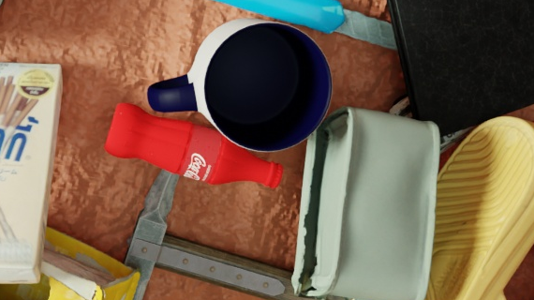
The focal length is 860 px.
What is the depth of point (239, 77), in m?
0.520
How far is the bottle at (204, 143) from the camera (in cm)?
57.5
